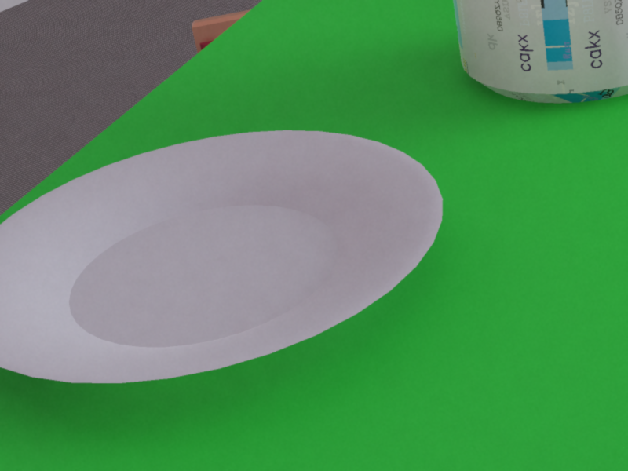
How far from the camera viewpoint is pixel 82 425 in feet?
1.072

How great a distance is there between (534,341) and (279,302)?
0.233ft

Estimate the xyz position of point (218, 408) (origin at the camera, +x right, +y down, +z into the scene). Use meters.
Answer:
(-0.023, 0.043, 0.323)

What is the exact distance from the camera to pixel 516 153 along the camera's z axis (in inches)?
16.47

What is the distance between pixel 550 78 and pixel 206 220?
0.126 meters

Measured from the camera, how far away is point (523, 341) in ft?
1.065

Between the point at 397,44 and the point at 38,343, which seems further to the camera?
the point at 397,44

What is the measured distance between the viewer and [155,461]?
30.8 cm

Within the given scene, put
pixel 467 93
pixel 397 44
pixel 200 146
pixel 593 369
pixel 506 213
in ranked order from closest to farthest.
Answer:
pixel 593 369
pixel 506 213
pixel 200 146
pixel 467 93
pixel 397 44

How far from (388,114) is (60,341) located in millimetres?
168

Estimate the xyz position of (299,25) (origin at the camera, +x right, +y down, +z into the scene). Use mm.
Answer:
(-6, -91, 567)

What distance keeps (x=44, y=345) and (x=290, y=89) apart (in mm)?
191

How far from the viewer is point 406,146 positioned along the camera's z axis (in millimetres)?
438

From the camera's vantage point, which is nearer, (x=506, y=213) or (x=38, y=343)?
(x=38, y=343)

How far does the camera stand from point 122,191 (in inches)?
16.50

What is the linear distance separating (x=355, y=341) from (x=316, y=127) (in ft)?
0.471

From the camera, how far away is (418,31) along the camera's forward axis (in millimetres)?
533

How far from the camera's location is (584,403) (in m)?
0.298

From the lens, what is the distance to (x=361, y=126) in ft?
1.506

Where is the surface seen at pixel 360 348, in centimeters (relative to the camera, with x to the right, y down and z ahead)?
(1.2, 2.9, 33.5)

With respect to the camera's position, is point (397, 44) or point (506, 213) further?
point (397, 44)

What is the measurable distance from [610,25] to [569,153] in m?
0.047

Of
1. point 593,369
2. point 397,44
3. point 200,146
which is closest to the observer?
point 593,369
